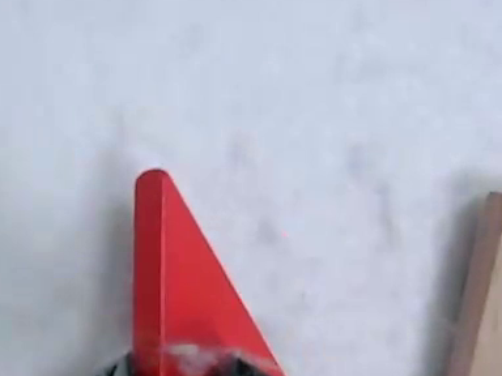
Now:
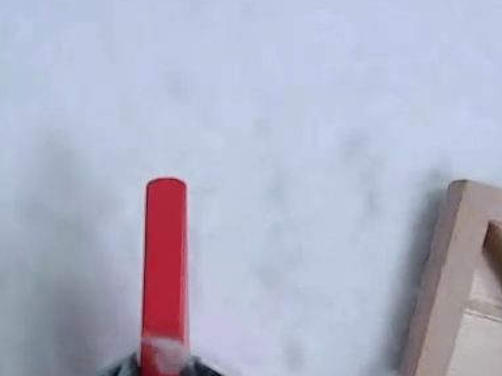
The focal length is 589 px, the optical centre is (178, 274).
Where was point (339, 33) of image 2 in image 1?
out of view
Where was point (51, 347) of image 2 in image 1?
out of view
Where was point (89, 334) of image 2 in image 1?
out of view
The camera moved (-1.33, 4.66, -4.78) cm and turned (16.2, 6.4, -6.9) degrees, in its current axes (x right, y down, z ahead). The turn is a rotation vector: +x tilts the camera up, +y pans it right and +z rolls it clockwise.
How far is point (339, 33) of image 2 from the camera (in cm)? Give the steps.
In image 1: out of view, so can't triangulate
Estimated depth ≈ 16.2 cm
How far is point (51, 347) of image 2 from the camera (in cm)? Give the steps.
In image 1: out of view, so can't triangulate
Estimated depth ≈ 16.0 cm
